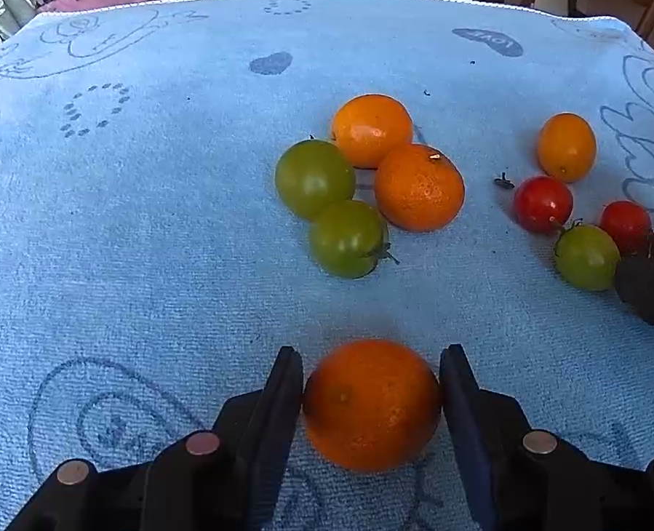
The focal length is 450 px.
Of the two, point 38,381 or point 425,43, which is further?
point 425,43

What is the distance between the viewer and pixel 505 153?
0.778 feet

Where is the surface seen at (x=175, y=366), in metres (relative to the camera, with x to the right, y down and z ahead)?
(-0.052, 0.035, 0.146)

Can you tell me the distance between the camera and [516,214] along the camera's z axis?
19.5 cm

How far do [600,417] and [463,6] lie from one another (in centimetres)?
48.7

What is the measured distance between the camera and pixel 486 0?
3173 mm

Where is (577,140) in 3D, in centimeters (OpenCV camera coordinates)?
(13.3, -6.6, 20.6)

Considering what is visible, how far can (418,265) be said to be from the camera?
181mm

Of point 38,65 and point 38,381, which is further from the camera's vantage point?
point 38,65

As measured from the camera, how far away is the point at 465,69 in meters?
0.308

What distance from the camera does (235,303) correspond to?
165 millimetres

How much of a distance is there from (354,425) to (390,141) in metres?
0.141

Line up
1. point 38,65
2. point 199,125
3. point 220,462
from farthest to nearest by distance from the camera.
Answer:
point 38,65 → point 199,125 → point 220,462

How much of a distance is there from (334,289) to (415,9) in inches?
15.42

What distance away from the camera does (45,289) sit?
0.160 meters

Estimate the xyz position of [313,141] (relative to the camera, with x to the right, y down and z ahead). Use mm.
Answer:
(-6, -51, 182)

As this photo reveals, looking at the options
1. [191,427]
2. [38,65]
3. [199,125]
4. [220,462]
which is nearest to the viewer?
[220,462]

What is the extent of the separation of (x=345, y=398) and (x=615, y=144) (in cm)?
26.7

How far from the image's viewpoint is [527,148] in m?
0.243

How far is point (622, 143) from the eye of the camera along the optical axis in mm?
256

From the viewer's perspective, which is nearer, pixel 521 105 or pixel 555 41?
pixel 521 105
